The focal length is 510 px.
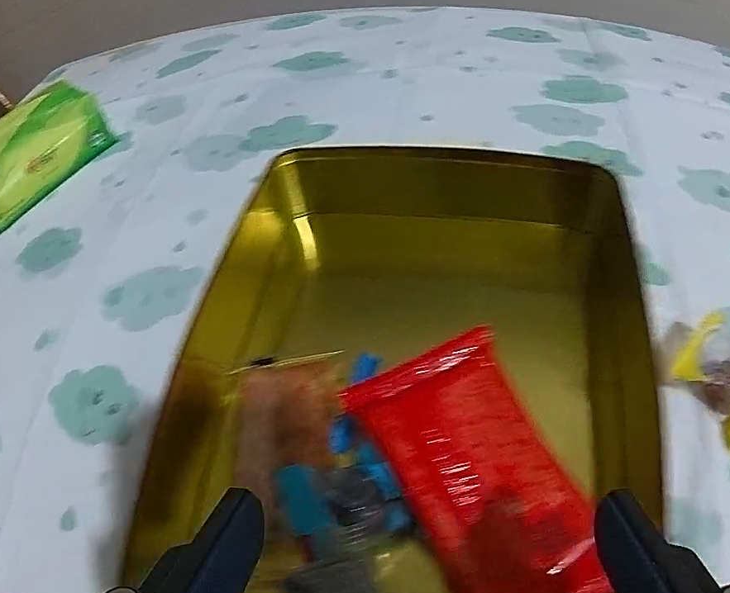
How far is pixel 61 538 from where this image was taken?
0.194m

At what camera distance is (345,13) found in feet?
1.662

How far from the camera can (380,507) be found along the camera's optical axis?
0.159m

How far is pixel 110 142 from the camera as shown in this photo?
1.289 ft

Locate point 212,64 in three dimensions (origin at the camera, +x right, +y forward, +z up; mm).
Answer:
(-159, 466, 238)

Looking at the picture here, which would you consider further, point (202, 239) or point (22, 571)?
point (202, 239)

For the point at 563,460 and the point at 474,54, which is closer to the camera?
the point at 563,460

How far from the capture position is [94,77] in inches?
20.72

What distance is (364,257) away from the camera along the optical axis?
10.53 inches

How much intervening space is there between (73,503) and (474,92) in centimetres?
37.4

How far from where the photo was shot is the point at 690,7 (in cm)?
87.3

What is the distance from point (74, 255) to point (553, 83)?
38.1cm

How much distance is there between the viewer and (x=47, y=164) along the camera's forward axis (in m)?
0.354

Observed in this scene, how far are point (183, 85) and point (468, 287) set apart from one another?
14.34 inches

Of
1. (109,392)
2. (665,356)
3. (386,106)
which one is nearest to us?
(665,356)

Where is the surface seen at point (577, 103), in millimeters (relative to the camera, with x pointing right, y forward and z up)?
(157, 348, 153)

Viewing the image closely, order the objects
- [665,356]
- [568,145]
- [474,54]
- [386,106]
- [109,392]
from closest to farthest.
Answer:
[665,356] → [109,392] → [568,145] → [386,106] → [474,54]

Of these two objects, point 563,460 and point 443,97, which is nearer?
point 563,460

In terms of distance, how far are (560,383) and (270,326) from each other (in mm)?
139

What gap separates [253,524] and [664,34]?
0.598 m

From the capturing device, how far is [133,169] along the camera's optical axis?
36.5 centimetres

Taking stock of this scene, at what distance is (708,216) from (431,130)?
192 mm

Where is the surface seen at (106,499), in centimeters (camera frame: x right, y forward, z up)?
(-12.5, 20.5, -9.0)
